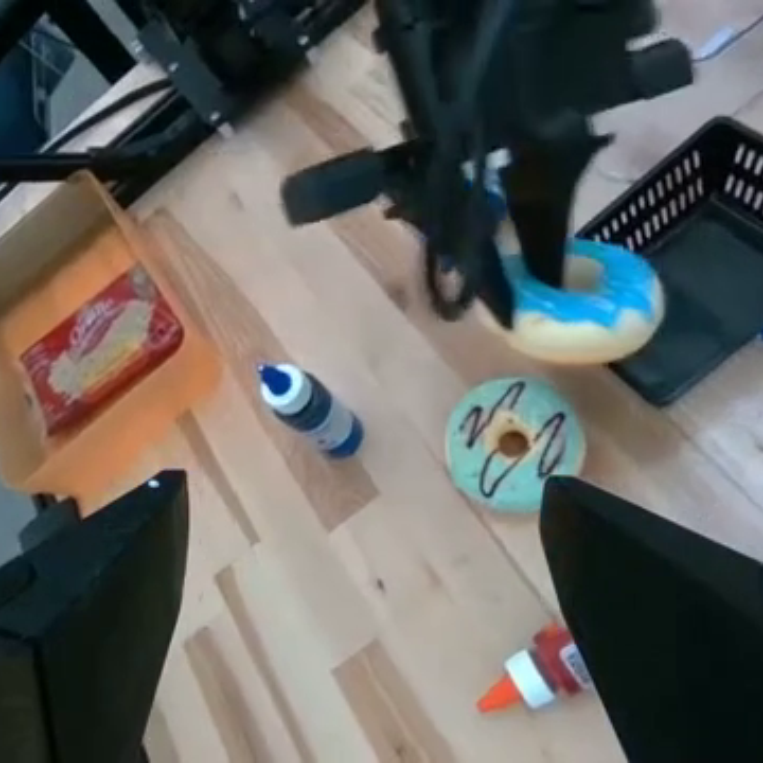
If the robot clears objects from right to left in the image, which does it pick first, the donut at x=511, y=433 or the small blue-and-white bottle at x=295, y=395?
The donut
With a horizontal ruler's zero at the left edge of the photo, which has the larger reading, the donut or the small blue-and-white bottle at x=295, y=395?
The donut
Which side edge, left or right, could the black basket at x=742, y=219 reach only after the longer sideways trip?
Left
